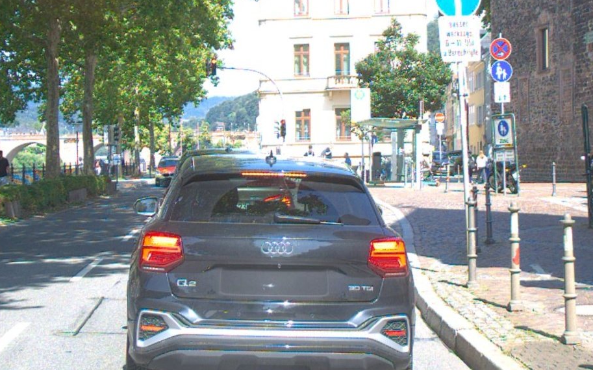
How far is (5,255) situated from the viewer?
56.1 feet

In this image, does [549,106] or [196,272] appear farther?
[549,106]

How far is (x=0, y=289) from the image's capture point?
1213 cm

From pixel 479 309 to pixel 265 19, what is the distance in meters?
62.0

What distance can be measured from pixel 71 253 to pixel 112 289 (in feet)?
15.9

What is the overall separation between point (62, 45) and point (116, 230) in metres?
25.6

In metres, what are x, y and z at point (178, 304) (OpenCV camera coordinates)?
(-0.67, 0.65, 5.99)

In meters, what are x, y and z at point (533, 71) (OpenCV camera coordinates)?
(11.49, -5.26, 51.31)

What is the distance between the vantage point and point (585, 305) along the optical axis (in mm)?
9286

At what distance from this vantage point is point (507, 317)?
29.1 feet

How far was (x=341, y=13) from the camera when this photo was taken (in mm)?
70037

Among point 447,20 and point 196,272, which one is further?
point 447,20

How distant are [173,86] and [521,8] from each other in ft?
91.8

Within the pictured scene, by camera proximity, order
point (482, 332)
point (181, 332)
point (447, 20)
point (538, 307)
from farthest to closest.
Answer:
point (447, 20) > point (538, 307) > point (482, 332) > point (181, 332)

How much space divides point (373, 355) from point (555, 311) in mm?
3469

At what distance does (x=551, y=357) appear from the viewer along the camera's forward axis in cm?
727

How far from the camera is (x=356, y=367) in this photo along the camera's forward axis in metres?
6.10

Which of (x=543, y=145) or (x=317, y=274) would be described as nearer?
(x=317, y=274)

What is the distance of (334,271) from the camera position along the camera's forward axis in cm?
596

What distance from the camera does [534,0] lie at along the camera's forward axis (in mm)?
51152

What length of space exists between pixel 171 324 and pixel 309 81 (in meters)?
64.5

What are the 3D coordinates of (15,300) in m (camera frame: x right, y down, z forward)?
(-2.95, 1.16, 10.92)

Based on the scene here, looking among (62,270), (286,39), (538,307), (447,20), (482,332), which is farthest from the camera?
(286,39)
